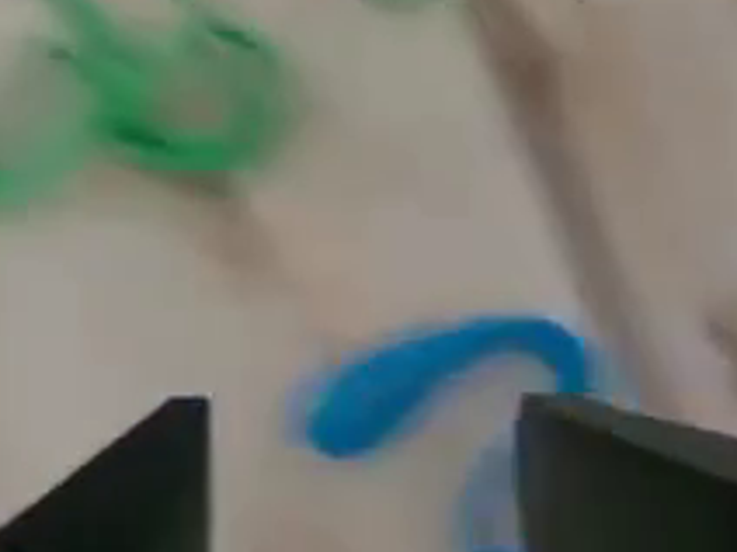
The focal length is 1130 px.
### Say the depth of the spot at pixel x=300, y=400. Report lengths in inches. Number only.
7.2

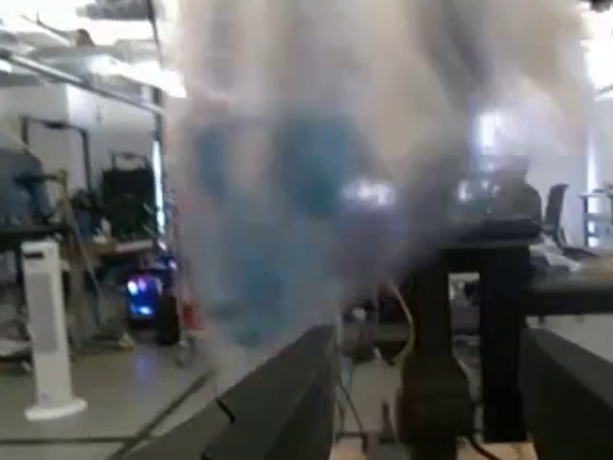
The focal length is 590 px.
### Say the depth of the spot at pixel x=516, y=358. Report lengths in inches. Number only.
37.7

